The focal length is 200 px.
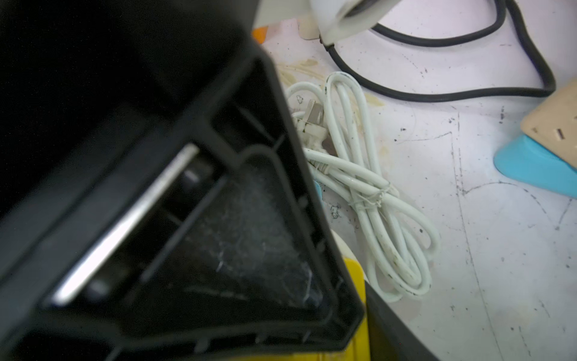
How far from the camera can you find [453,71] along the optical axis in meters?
0.211

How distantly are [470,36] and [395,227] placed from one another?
0.200 m

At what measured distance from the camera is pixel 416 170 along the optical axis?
183 millimetres

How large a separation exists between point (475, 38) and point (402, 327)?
0.885 feet

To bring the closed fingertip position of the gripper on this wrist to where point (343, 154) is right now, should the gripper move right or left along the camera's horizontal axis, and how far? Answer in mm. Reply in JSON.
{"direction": "right", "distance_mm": 46}

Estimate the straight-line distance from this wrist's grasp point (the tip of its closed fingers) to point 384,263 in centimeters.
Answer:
8.2

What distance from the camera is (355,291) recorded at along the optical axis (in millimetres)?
61

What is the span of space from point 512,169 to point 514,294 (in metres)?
0.091

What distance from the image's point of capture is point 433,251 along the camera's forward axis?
15.2cm

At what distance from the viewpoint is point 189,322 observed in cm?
3.9

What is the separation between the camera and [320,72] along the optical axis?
0.218 m

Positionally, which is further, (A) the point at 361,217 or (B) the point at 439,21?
(B) the point at 439,21

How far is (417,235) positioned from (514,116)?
0.151m

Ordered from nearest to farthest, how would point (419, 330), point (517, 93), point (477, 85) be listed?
1. point (419, 330)
2. point (517, 93)
3. point (477, 85)

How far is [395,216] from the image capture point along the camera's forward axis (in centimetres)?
15.1

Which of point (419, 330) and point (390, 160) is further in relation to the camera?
point (390, 160)

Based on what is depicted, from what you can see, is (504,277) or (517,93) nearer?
(504,277)

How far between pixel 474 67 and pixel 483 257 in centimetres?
17.9

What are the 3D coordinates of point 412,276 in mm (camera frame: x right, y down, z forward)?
(85, 62, 134)

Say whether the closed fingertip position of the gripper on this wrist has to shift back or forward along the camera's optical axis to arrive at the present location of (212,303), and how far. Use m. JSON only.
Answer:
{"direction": "back", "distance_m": 0.052}

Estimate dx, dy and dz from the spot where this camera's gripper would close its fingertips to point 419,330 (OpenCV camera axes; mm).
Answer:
(98, 55, 53)

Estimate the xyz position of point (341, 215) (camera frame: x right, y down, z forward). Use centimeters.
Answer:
(4.8, 3.1, 17.4)

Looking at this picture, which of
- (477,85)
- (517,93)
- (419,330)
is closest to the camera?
(419,330)

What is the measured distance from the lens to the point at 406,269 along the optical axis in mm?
135

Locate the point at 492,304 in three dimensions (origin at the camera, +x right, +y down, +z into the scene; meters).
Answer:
(0.155, 0.089, 0.151)

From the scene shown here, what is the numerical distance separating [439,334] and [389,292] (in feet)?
0.156

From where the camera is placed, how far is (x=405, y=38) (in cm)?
20.8
